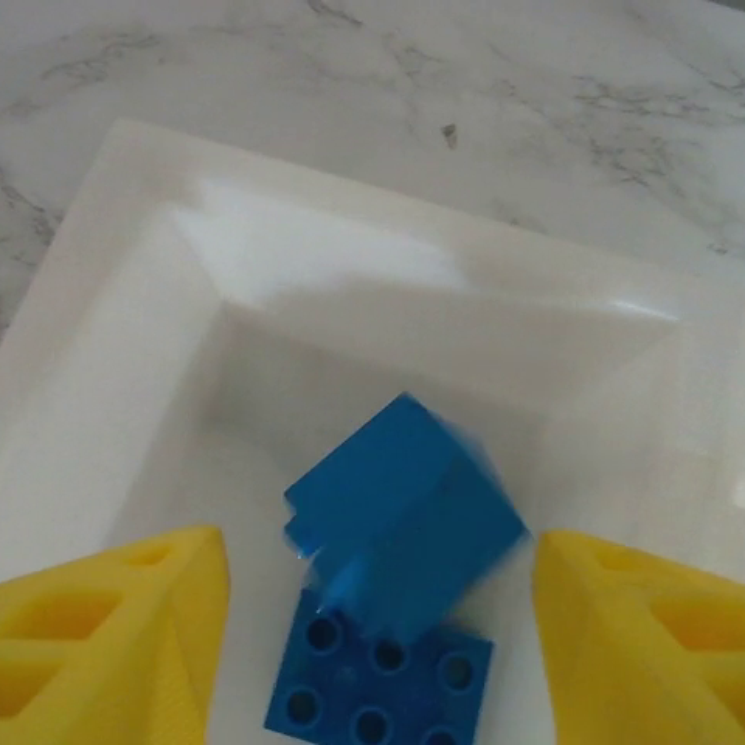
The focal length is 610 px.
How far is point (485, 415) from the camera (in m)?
0.174
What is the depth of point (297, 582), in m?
0.165
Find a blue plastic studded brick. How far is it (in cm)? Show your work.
Location: (348, 689)
Opposite edges: (283, 659), (478, 711)
Size in pixels = √((478 - 283)² + (711 - 659)²) = 202 px
Real size ≈ 4.6 cm
Depth = focal length × real size / size in pixels = 610 × 4.6 / 202 = 13.9 cm
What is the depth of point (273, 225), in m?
0.118
